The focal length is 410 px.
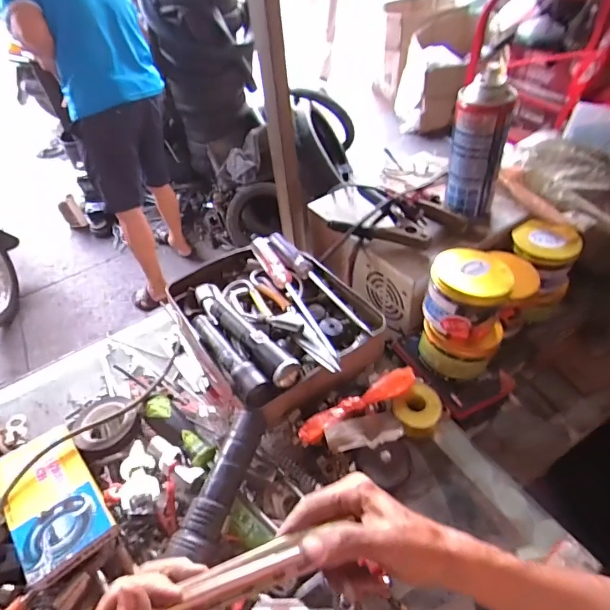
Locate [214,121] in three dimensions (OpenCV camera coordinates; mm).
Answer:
(-499, -1009, 2268)

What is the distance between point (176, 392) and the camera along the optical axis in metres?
0.510

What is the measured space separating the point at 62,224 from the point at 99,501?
2508 mm

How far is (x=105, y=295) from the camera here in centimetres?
207.9

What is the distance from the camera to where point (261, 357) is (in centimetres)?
44.6

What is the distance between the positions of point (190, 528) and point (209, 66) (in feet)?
7.354

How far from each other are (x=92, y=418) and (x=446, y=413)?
1.296ft

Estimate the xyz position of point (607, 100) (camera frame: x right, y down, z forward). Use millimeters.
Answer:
(627, -424, 853)

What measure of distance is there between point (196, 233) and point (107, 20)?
1.131 m

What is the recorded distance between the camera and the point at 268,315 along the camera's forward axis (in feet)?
1.680

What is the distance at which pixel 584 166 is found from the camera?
27.45 inches

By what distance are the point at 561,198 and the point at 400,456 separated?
0.460m

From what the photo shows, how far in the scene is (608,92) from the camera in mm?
858

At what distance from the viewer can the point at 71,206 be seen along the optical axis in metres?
2.389

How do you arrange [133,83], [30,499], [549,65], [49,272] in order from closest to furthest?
[30,499]
[549,65]
[133,83]
[49,272]

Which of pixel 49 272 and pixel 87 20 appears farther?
pixel 49 272

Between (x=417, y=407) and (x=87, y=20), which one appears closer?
(x=417, y=407)

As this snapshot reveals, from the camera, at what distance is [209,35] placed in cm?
196.9

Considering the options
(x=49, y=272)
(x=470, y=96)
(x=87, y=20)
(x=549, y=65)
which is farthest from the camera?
(x=49, y=272)

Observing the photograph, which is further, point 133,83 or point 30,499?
point 133,83

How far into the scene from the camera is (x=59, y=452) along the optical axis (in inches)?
16.81

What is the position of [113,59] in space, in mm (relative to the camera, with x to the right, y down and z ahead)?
(-659, -846, 1421)

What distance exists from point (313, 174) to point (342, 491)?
7.112 ft
